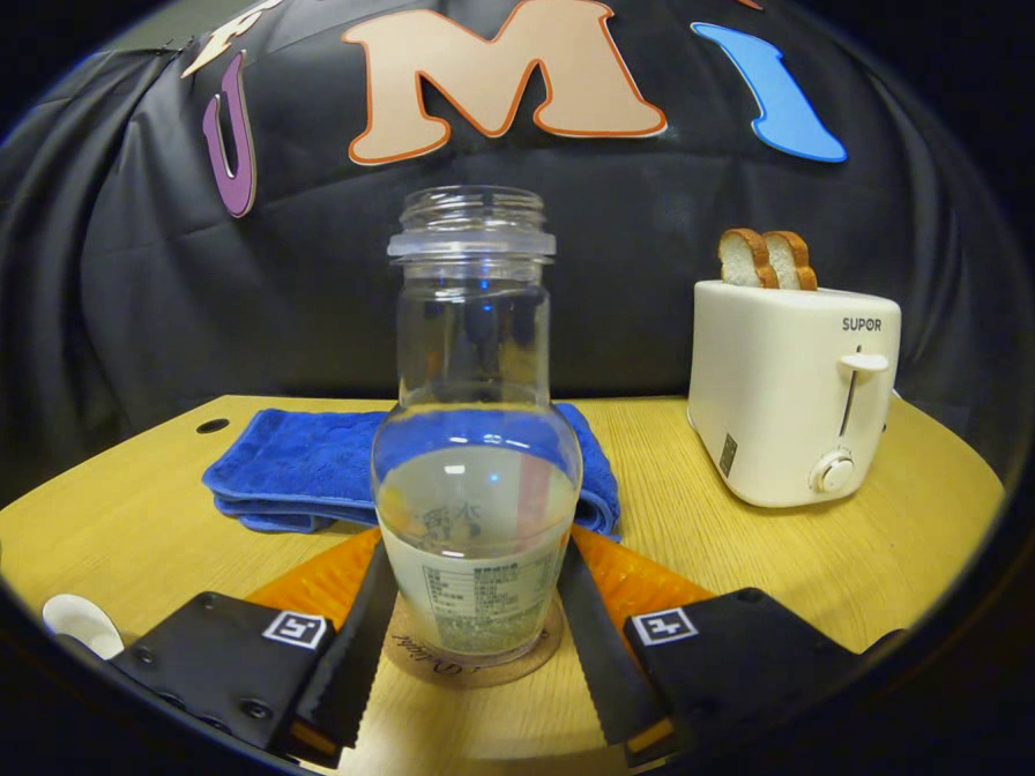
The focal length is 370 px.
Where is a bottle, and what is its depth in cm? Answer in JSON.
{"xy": [477, 462], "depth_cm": 8.0}
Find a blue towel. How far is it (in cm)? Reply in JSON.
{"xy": [288, 479], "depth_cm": 22.8}
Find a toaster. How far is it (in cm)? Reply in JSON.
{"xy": [790, 347], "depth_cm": 15.4}
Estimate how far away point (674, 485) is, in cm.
25.2
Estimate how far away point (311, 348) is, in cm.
50.6
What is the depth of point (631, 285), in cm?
37.6
